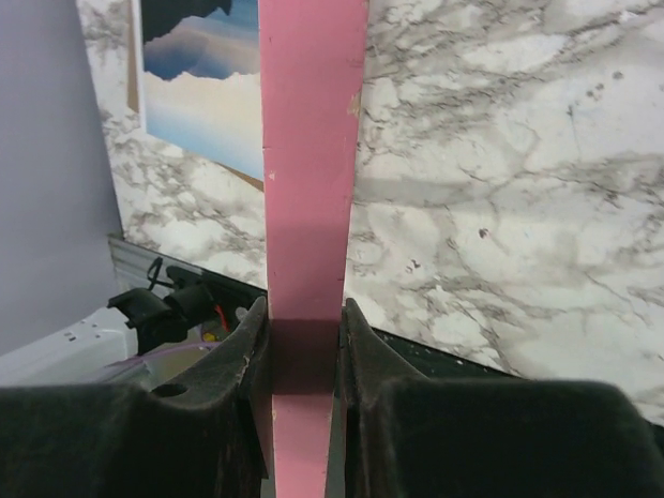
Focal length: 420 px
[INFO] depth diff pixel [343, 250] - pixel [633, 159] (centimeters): -19.6
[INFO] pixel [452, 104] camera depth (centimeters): 36.8
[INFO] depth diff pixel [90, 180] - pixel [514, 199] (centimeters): 40.8
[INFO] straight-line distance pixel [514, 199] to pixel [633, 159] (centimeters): 8.9
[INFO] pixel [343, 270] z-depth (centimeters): 11.1
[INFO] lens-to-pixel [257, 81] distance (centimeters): 48.0
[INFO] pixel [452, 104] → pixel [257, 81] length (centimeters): 23.1
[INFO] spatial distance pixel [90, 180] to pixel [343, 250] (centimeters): 81.0
